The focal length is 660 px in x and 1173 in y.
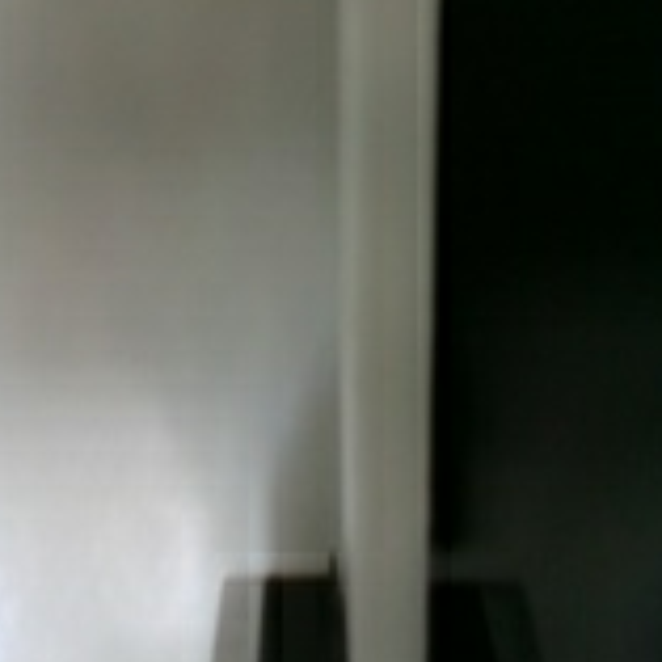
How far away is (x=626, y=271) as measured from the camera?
8.8cm

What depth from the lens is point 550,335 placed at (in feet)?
0.29

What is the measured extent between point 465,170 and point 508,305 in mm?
12

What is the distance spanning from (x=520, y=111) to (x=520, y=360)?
19mm

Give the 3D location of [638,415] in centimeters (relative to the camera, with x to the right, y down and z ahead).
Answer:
(4.2, 0.6, 9.2)

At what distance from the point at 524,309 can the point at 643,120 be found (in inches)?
0.77

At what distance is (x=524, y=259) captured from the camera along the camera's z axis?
0.09 metres

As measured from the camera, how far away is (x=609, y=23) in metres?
0.08

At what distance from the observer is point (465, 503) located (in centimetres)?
9.0

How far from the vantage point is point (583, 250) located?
0.09m

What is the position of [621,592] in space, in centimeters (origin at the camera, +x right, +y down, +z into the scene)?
(4.1, 2.1, 9.7)

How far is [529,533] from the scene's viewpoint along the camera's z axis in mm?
95

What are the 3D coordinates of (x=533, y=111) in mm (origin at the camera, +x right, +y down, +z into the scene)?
(26, -16, 84)

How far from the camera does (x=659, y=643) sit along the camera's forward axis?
9.9 centimetres

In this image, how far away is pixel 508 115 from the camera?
0.275 feet

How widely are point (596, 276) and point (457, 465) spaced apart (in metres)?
0.02
